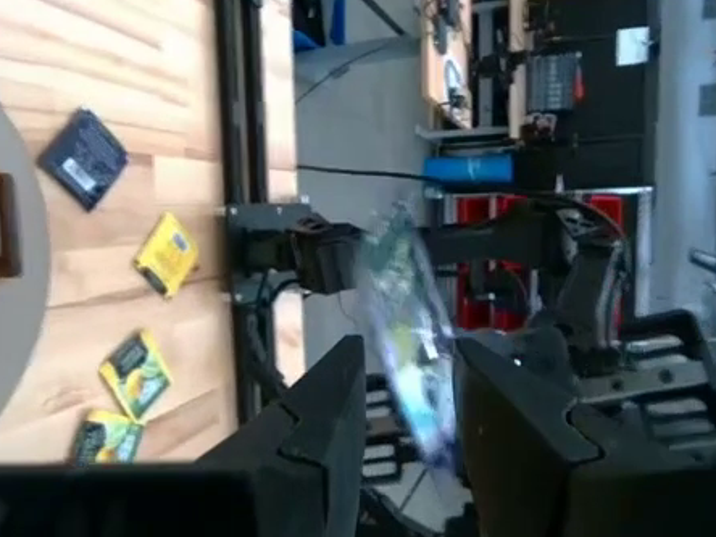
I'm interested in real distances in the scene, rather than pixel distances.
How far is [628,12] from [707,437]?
15.584 feet

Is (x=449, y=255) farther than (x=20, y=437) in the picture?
Yes

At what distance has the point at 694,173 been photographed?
4039 millimetres

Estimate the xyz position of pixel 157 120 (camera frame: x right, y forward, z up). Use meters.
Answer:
(-0.213, 0.556, 0.157)

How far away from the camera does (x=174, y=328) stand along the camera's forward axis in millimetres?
585

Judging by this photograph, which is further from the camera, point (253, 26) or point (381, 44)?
point (381, 44)

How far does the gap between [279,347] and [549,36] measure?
13.810 feet

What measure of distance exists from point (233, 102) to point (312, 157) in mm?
2106

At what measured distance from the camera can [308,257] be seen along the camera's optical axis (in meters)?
0.62

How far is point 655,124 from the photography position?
405.4 cm

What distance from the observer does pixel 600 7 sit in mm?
4051

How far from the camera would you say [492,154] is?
4323mm

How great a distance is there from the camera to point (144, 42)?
53.6 cm

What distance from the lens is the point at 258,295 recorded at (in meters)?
0.69

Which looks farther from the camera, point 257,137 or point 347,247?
point 257,137

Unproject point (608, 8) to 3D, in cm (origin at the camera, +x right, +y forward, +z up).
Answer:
(195.9, 404.2, 202.8)

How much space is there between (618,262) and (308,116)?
2389mm

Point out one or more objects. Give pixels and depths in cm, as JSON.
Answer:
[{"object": "shiny tea packet", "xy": [407, 328], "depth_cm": 13.0}]
